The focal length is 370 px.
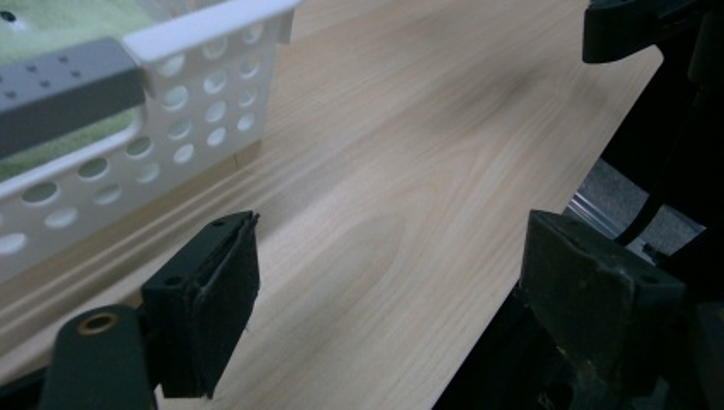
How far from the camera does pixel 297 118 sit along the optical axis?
19.9 centimetres

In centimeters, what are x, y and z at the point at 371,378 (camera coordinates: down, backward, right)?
(6.6, -14.1, 0.4)

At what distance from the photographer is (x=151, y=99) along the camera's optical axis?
4.32 inches

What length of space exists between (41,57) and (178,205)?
0.08 m

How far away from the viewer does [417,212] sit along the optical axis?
188 millimetres

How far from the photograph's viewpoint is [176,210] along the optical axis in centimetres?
15.3

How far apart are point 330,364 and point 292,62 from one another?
16.9cm

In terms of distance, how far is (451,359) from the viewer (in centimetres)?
15.3

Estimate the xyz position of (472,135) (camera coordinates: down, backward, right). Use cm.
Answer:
(-4.3, -23.1, 6.9)

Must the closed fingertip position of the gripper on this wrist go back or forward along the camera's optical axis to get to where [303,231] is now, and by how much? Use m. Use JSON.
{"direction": "forward", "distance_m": 0.051}

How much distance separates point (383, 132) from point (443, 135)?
39mm

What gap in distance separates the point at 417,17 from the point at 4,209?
10.80 inches

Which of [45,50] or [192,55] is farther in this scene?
[45,50]

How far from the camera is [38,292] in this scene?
0.12 metres

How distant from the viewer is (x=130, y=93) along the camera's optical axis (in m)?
0.09

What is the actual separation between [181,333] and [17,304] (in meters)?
0.10

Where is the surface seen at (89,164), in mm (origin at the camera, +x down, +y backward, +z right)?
(-13, -114, -85)

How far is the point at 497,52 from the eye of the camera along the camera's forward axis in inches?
11.46

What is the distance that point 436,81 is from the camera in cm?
25.1

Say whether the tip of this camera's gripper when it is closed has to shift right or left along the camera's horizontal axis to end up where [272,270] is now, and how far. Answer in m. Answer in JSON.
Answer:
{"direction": "left", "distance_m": 0.046}

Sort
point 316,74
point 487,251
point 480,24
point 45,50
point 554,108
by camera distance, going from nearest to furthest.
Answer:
point 45,50 → point 487,251 → point 316,74 → point 554,108 → point 480,24

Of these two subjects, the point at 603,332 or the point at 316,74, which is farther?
the point at 316,74

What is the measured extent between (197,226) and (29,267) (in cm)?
5.5

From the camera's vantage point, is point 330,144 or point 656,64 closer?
point 330,144

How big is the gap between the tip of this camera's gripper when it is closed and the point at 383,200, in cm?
7.4

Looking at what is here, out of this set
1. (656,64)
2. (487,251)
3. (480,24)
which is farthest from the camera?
(656,64)

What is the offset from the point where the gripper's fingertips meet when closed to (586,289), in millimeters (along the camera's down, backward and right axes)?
(8, 47, 31)
